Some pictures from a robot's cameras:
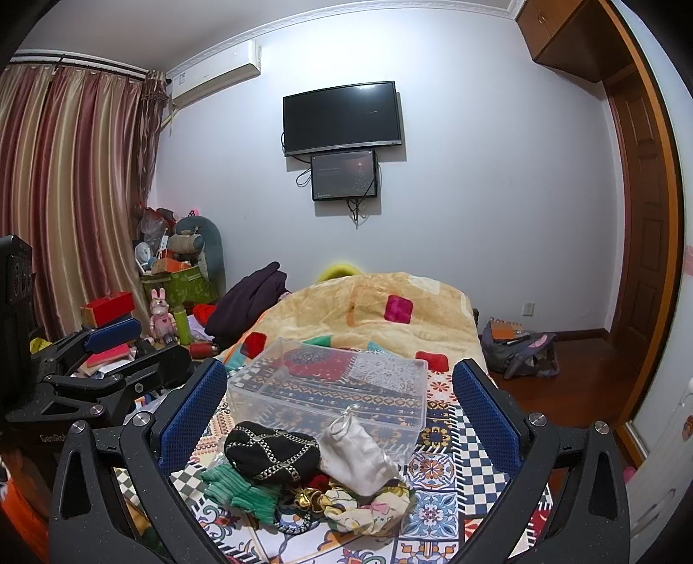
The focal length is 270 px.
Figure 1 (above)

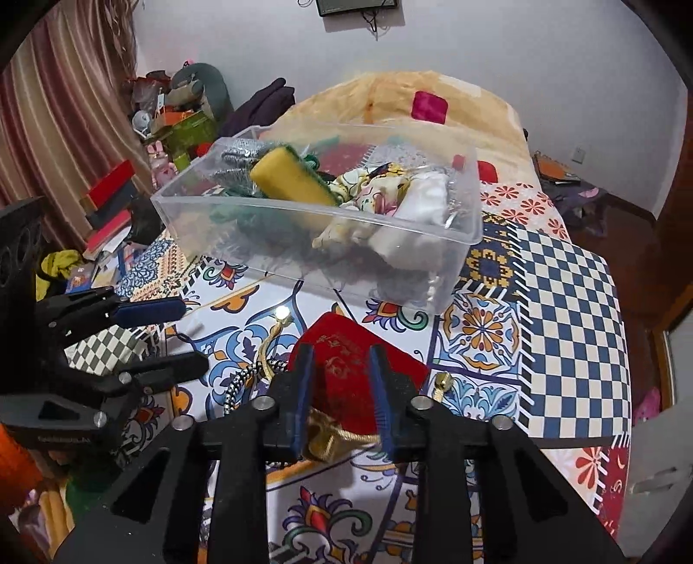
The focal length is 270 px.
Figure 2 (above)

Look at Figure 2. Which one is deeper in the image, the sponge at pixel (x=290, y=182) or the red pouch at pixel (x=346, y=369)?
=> The sponge
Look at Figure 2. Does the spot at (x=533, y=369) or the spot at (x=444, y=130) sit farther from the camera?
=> The spot at (x=444, y=130)
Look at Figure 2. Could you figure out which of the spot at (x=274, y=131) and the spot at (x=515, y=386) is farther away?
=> The spot at (x=274, y=131)
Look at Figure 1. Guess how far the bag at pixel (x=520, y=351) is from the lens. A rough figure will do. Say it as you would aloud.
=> One hundred sixteen centimetres
